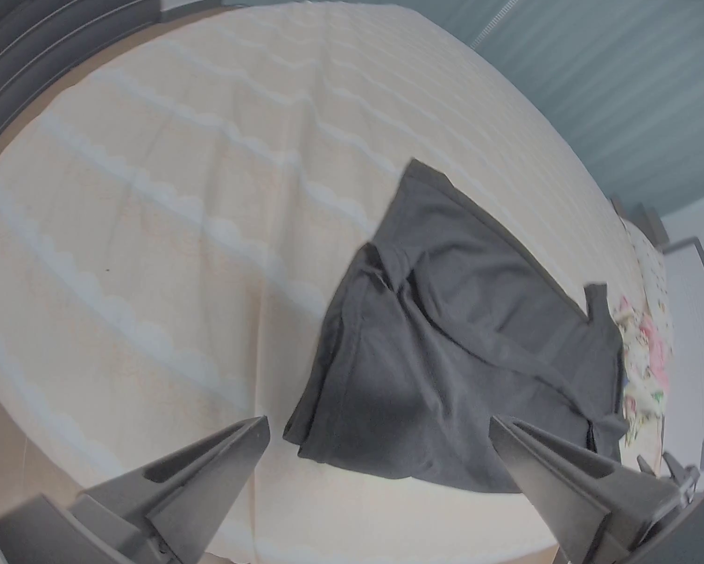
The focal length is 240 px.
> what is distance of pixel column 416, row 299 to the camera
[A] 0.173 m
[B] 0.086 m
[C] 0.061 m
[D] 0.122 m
[A] 0.173 m
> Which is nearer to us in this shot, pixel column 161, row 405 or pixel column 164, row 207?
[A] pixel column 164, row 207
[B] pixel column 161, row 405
[B] pixel column 161, row 405
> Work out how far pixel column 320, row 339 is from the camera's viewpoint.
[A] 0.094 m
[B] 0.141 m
[B] 0.141 m
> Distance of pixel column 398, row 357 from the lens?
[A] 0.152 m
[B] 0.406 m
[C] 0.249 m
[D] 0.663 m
[A] 0.152 m
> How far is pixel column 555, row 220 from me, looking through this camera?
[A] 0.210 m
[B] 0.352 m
[B] 0.352 m
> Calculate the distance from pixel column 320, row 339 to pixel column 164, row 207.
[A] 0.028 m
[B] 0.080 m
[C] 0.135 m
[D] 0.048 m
[C] 0.135 m
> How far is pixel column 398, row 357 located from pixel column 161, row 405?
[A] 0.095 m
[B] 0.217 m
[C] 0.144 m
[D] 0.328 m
[C] 0.144 m
